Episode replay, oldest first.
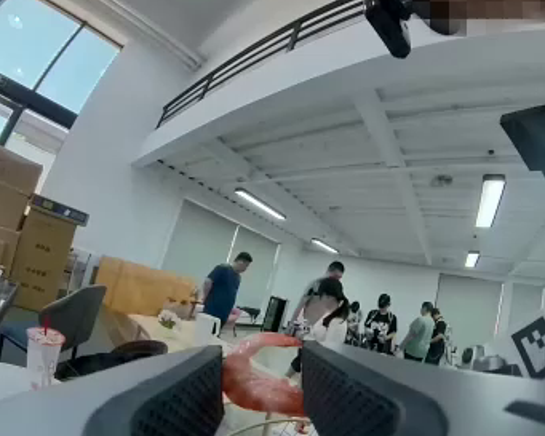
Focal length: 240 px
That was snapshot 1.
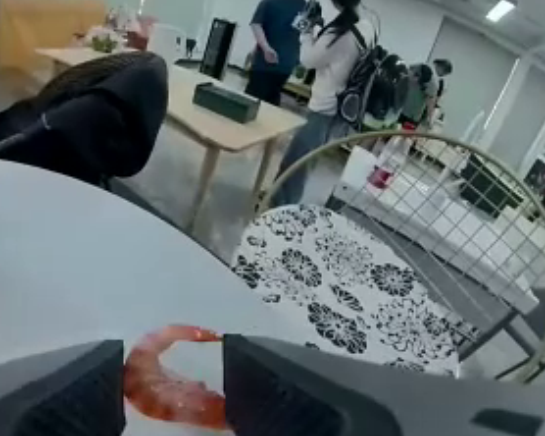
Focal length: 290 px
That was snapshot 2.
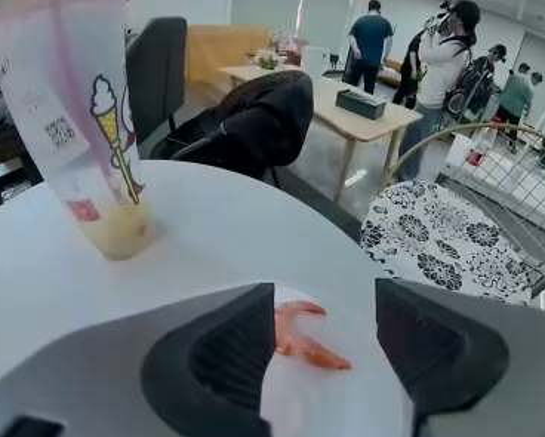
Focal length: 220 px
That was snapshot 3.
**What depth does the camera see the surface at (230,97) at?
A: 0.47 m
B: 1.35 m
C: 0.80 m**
C

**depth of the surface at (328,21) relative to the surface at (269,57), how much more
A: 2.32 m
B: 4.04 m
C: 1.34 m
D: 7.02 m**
A

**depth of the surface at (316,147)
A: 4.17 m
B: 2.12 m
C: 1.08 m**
B

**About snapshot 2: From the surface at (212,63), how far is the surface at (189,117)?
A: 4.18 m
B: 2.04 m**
A

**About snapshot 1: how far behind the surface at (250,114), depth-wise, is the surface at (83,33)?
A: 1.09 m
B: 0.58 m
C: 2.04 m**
A

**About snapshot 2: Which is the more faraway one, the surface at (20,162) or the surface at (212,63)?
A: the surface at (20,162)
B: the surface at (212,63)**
B

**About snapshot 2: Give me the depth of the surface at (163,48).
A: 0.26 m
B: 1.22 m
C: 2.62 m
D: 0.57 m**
B

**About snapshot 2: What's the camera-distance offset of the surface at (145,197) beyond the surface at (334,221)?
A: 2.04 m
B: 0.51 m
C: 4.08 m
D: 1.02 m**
D

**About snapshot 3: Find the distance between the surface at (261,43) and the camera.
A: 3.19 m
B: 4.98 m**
A

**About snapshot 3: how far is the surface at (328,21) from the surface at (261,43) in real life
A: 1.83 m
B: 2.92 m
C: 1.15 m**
A

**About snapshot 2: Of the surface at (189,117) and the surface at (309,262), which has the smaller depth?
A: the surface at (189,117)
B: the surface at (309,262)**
B

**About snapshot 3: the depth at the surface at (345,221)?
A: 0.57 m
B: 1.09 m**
B

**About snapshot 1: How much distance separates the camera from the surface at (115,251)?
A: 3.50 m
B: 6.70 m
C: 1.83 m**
A

